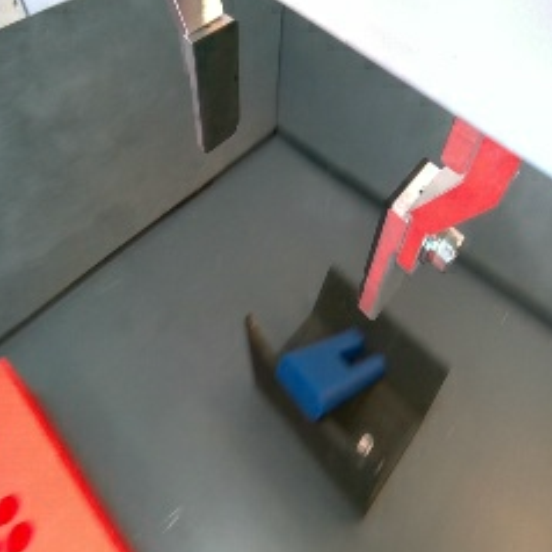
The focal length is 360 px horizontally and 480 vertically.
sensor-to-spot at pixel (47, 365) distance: 13.7 inches
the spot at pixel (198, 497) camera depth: 11.0 inches
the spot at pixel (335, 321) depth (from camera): 13.4 inches
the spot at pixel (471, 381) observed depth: 12.5 inches
